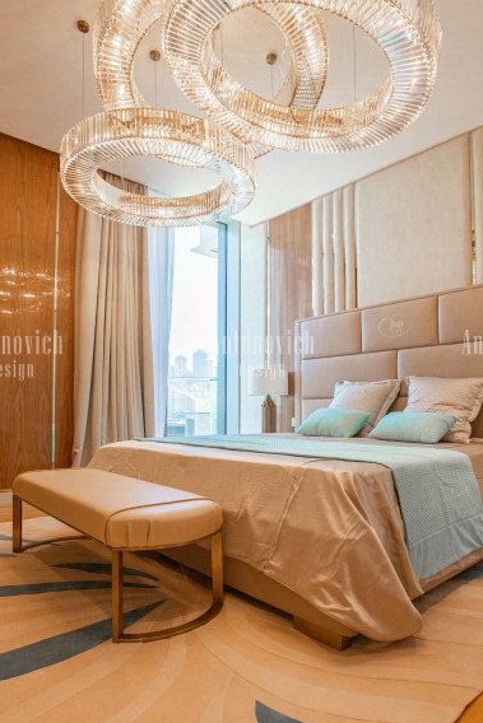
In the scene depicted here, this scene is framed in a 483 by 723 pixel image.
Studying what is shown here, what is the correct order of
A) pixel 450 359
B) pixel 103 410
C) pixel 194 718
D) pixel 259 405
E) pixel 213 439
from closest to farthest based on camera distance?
pixel 194 718
pixel 213 439
pixel 450 359
pixel 103 410
pixel 259 405

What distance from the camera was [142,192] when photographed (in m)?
5.23

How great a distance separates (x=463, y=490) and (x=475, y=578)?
1.56 feet

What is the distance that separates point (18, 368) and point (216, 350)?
7.73 feet

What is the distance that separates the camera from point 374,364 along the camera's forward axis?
4.11 metres

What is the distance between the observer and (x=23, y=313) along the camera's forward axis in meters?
4.43

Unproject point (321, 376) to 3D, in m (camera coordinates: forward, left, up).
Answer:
(4.60, -0.78, -0.15)

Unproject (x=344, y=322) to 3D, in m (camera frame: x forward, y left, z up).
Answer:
(4.45, -0.96, 0.35)

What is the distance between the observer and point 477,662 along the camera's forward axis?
1.43m

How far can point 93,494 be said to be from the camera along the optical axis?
1.99 m

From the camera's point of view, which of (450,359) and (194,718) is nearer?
(194,718)

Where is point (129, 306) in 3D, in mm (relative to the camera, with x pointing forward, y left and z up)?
(5016, 1130, 548)

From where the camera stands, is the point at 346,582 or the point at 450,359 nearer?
the point at 346,582

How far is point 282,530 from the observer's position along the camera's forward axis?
5.64ft

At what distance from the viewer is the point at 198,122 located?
2479 millimetres

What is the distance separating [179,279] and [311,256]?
5.11ft

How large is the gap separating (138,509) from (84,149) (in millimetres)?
1792

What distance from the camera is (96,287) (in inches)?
189

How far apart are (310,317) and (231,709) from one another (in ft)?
13.2

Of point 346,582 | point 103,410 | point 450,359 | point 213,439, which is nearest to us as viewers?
point 346,582

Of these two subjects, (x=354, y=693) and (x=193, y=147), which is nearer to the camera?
(x=354, y=693)

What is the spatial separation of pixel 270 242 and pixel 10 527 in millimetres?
3999

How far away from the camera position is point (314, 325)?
188 inches
